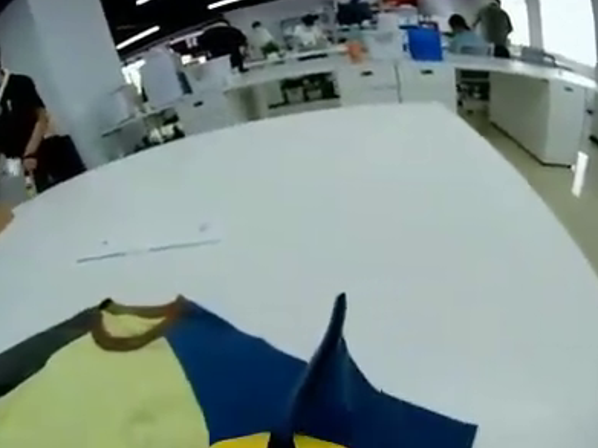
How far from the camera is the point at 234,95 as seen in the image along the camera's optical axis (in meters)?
2.327

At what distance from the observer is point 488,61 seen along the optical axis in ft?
7.057

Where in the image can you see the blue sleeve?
(326,389)

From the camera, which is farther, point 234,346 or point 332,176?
point 332,176

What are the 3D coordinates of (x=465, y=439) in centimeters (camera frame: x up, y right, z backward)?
(-13.4, 11.5, -15.8)

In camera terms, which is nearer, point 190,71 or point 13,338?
point 13,338

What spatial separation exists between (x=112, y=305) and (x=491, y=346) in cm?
40.7

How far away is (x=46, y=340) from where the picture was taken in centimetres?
30.9

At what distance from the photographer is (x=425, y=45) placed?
194.1cm

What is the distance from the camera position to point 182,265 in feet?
1.264

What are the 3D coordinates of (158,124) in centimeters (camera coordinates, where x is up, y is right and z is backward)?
(108.7, -141.4, -304.1)

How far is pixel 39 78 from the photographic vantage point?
6.217 feet

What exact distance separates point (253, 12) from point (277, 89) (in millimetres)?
2580

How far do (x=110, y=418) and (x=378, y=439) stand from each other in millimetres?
222

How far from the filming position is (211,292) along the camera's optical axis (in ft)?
1.088

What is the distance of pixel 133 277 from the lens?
386mm

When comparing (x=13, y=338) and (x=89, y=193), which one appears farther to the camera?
(x=89, y=193)

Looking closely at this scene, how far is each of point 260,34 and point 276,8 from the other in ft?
3.120
